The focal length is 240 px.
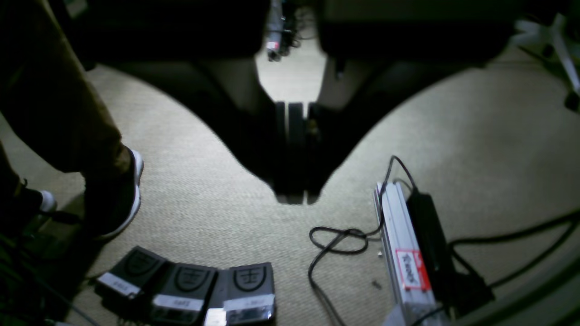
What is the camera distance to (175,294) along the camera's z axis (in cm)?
48.9

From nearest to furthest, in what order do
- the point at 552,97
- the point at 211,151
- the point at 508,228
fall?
1. the point at 508,228
2. the point at 211,151
3. the point at 552,97

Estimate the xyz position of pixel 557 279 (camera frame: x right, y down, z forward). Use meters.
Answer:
(0.205, 0.089, 0.179)

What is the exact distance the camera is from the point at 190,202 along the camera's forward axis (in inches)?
26.91

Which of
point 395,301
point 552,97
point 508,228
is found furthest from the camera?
point 552,97

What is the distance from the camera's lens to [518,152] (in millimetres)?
806

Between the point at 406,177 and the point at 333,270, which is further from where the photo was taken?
the point at 406,177

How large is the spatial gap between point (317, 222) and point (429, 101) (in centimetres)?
74.7

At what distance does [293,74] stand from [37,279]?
3.751ft

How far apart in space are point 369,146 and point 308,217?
1.163 feet

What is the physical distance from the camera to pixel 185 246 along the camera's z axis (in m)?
0.596

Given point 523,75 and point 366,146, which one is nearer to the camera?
point 366,146

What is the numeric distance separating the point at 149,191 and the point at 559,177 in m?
1.237

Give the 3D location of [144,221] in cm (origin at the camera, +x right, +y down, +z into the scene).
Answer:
(-38.3, 15.3, 64.5)

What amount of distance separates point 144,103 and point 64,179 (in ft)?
1.385

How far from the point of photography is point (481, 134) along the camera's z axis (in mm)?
870

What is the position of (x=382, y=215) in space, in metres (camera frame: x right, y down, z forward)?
(0.225, 0.127, 0.594)

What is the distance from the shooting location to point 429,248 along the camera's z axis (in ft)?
1.649

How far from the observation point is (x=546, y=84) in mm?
1095

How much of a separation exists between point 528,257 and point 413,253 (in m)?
0.316

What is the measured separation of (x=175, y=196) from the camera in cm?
69.9

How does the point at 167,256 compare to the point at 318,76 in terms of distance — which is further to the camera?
the point at 318,76

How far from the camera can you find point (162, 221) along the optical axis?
644 mm
